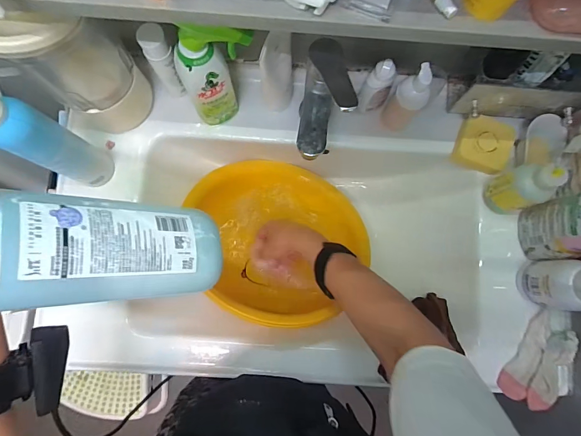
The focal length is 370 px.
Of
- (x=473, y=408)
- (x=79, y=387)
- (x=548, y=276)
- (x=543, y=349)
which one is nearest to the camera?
(x=473, y=408)

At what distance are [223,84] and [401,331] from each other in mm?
389

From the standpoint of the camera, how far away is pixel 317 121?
473 mm

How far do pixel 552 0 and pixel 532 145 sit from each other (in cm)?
37.9

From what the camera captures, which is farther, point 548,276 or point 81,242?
point 548,276

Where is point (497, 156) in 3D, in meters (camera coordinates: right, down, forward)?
(0.332, -0.099, 0.584)

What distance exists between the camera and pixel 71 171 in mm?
516

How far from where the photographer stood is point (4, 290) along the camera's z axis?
253mm

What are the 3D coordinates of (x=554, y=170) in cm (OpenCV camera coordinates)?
(33.6, -6.0, 46.4)

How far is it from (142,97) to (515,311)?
0.696 m

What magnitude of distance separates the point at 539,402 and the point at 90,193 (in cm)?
76.6

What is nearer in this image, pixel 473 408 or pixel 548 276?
pixel 473 408

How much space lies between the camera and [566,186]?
1.874 feet

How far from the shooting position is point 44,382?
320 mm

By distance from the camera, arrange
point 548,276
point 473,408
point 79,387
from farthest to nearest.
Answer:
point 79,387
point 548,276
point 473,408

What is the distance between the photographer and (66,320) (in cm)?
57.8

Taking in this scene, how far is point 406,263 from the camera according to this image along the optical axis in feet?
2.287

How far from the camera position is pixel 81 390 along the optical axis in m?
1.203

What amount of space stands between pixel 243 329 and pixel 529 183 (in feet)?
1.671

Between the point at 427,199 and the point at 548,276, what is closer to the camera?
the point at 548,276

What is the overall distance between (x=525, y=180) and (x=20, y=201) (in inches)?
22.39

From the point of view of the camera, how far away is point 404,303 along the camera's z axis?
41.1cm

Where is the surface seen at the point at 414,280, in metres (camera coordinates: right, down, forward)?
(0.231, 0.115, 0.685)
